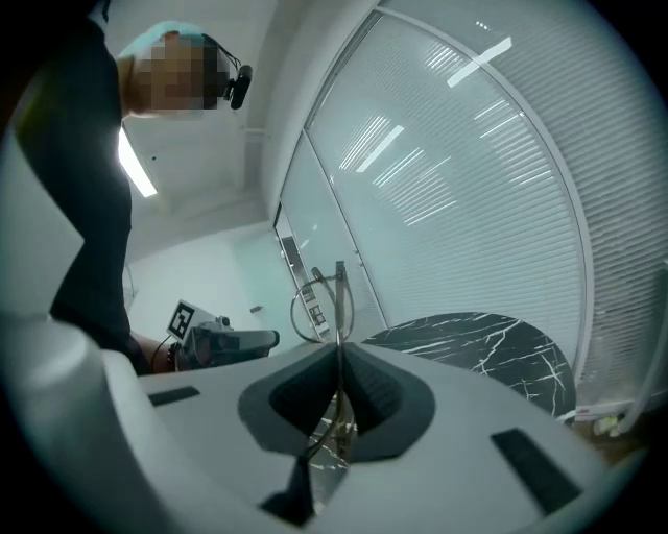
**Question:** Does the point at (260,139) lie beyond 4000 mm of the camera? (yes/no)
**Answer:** No.

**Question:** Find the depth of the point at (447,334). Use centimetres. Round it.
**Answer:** I'd estimate 50 cm.

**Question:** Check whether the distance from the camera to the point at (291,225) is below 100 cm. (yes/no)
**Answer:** No.

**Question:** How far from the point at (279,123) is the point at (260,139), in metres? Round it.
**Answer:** Just about 0.73 m.

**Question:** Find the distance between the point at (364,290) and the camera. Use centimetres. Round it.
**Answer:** Looks like 112 cm.

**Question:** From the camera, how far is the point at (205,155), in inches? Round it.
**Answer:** Estimated at 68 in.

